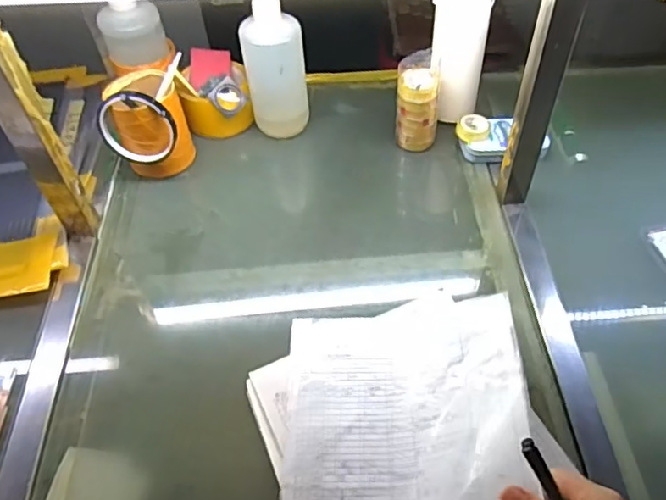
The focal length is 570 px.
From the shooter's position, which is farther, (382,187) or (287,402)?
(382,187)

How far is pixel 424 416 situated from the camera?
485 mm

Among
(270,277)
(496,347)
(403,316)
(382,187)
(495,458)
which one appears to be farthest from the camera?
(382,187)

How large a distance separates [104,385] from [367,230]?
1.042 ft

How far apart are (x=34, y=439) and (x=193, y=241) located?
0.254 meters

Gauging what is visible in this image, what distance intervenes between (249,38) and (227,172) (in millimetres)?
165

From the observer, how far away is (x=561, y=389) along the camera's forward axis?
1.695 feet

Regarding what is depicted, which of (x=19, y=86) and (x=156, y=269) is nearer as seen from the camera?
(x=19, y=86)

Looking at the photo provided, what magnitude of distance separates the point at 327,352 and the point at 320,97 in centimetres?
40.3

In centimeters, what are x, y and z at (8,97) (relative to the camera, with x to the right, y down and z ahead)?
(-28.5, -13.3, 52.3)

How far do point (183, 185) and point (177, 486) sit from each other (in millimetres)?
379

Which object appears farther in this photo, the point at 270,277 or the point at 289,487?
the point at 270,277

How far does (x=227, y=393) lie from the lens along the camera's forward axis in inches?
20.67

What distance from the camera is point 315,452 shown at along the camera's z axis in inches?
18.95

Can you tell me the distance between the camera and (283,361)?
541mm

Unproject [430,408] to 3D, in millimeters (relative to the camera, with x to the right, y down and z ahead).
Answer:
(86, 139, 486)

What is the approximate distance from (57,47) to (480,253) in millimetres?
701

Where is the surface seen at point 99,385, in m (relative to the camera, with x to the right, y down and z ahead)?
(-0.220, 0.129, 0.541)

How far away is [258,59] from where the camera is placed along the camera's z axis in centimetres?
67.8

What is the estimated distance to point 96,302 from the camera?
607mm

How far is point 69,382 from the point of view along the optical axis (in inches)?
21.30

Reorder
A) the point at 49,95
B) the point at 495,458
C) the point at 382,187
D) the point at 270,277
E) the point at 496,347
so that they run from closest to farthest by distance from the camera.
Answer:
the point at 495,458
the point at 496,347
the point at 270,277
the point at 382,187
the point at 49,95

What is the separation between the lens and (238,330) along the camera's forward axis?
0.575 m
